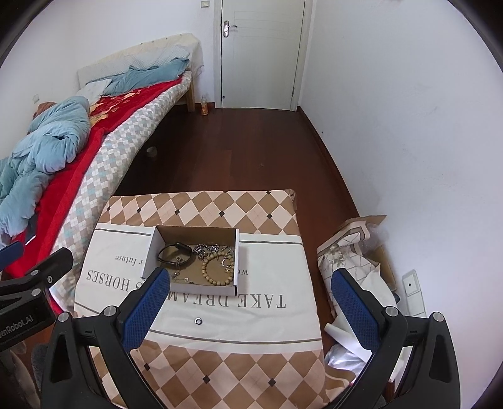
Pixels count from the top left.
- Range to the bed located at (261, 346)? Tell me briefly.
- Close to 0.305 meters.
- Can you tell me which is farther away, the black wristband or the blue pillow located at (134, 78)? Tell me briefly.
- My answer is the blue pillow.
